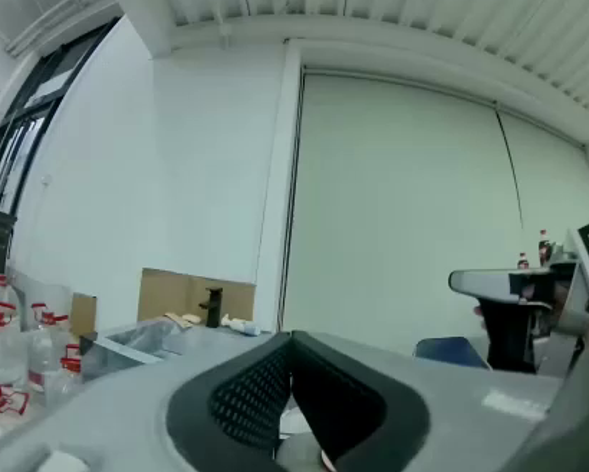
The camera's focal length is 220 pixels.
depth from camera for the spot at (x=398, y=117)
~133.3 centimeters.
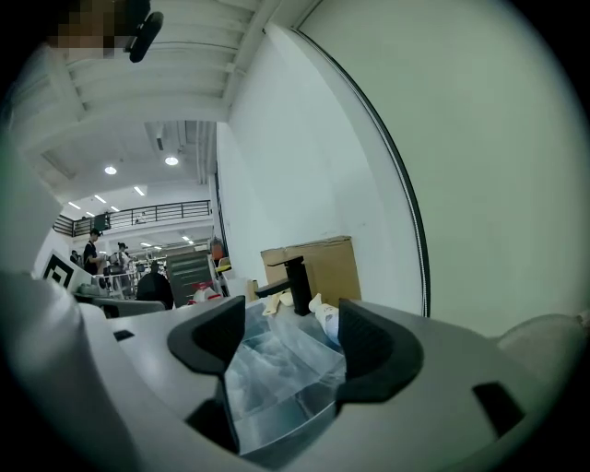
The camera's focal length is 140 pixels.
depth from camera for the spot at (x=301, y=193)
~47.0 centimeters.
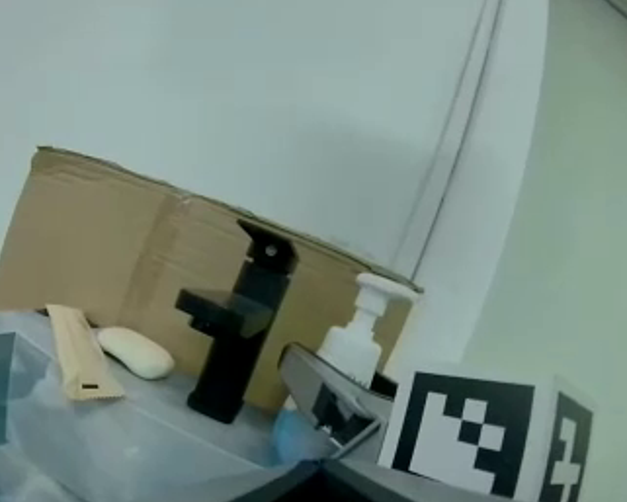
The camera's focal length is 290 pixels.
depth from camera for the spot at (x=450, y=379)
~10.4 centimeters.
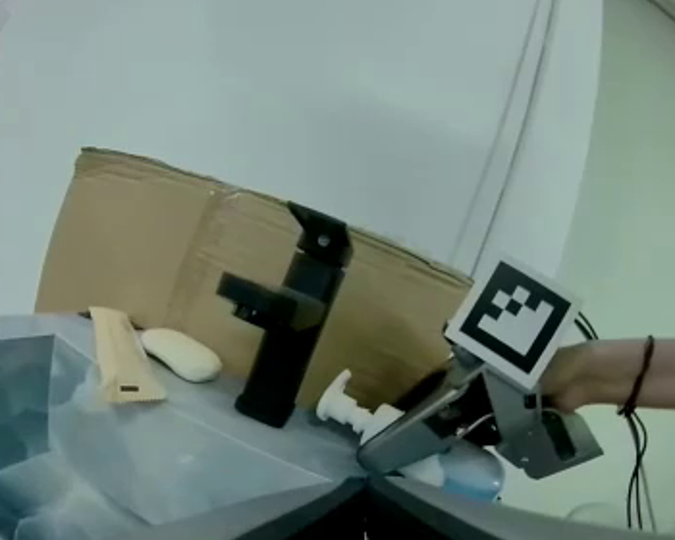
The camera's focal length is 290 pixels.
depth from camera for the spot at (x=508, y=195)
~32.5 centimeters.
